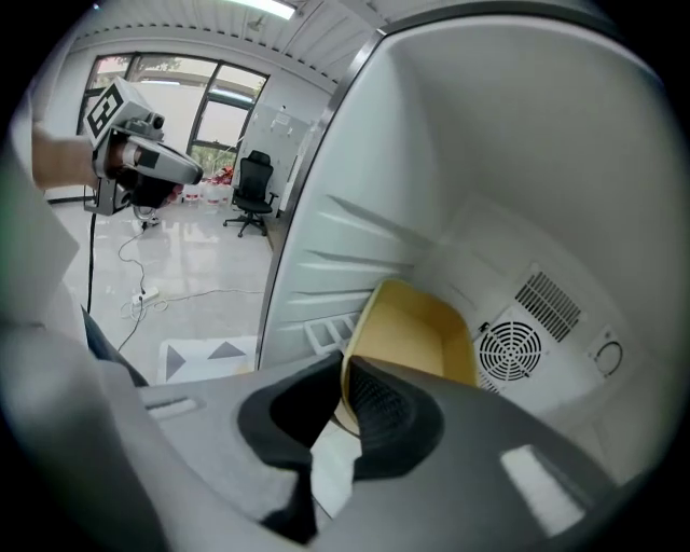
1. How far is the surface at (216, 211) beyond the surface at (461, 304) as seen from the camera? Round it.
The gap is 2.0 m.
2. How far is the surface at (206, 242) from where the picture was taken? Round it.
About 1.6 m from the camera.
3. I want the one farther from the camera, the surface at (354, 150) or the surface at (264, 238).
The surface at (264, 238) lies farther out.
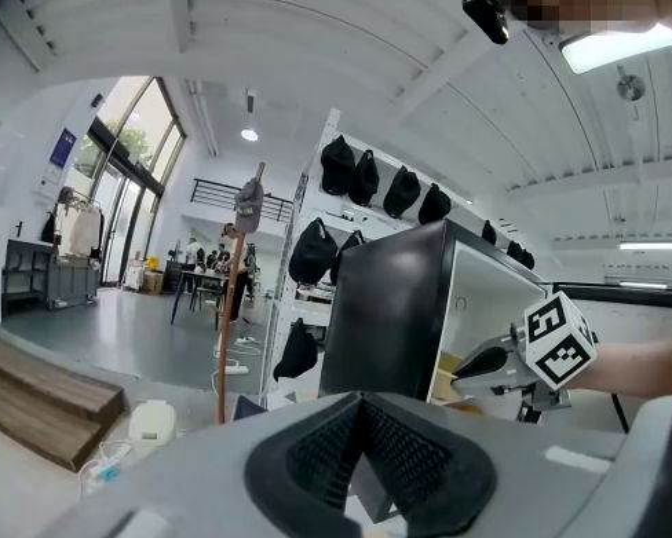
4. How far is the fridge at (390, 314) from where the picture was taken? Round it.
About 0.3 m from the camera.
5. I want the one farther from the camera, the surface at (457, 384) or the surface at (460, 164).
The surface at (460, 164) lies farther out.
